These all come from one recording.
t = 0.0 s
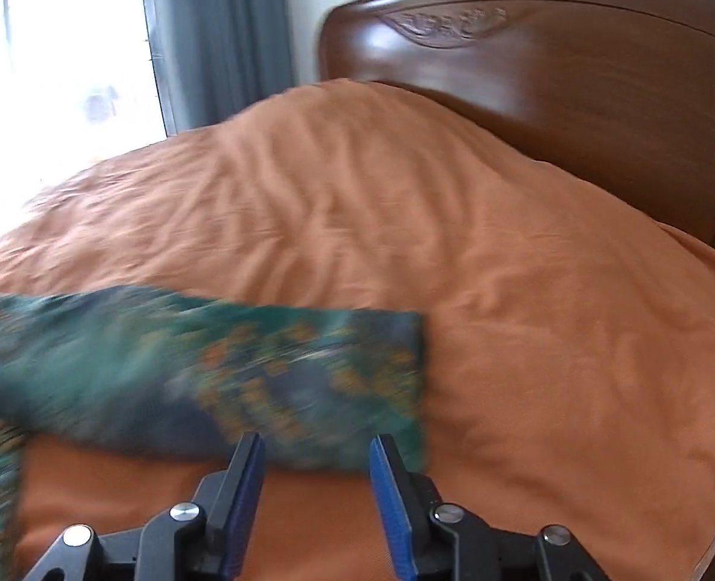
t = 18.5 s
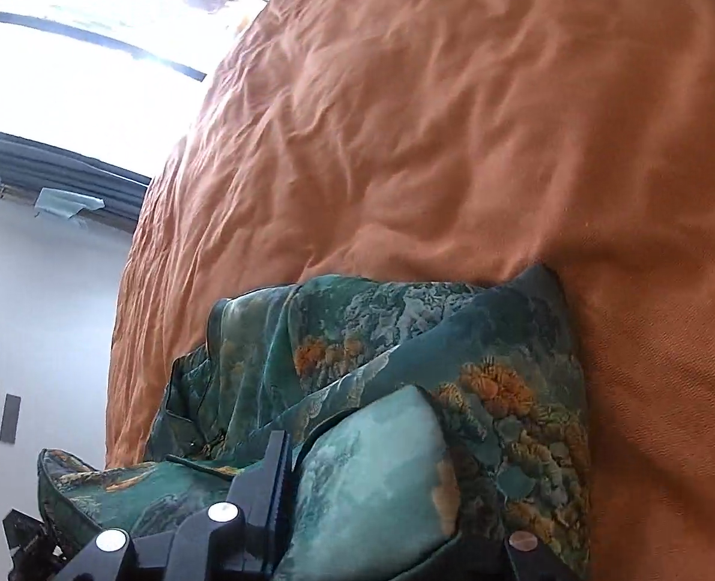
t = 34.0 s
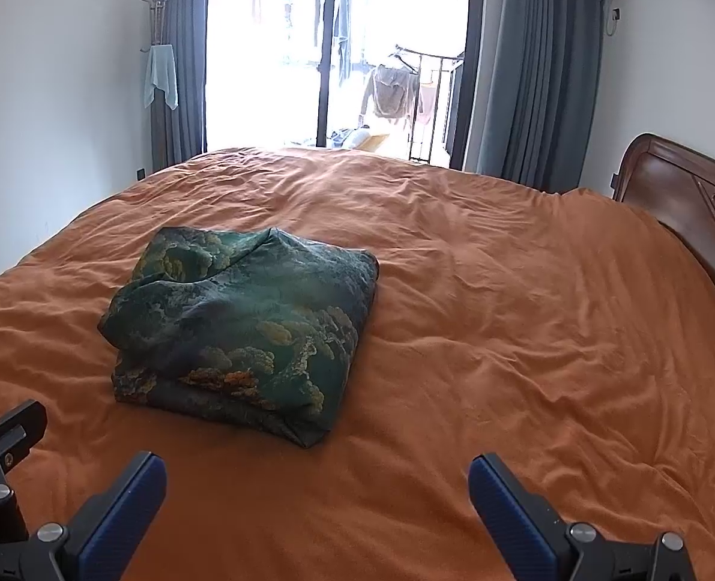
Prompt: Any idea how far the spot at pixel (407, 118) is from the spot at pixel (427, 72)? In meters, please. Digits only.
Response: 0.425

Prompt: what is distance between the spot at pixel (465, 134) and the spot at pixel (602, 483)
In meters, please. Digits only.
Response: 2.525

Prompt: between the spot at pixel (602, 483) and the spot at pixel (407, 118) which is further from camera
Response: spot at pixel (407, 118)

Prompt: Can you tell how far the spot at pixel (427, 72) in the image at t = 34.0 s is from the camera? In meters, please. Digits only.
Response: 2.492

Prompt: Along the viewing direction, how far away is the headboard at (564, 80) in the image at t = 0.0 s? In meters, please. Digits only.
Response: 0.621

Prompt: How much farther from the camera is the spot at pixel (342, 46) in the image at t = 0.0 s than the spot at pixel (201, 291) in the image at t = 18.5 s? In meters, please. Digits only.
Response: 0.933

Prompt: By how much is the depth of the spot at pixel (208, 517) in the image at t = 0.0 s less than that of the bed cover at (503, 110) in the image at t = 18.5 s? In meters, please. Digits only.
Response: 0.127

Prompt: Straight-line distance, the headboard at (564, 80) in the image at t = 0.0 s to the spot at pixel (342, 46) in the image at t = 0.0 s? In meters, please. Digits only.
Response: 1.092

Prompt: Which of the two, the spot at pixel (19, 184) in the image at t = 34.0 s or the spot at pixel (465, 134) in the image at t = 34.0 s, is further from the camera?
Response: spot at pixel (465, 134) in the image at t = 34.0 s

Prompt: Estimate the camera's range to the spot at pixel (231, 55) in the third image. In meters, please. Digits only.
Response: 2.296

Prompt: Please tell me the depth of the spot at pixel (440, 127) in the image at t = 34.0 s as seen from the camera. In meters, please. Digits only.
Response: 2.643

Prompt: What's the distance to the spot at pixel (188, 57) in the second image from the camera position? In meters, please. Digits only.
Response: 1.973

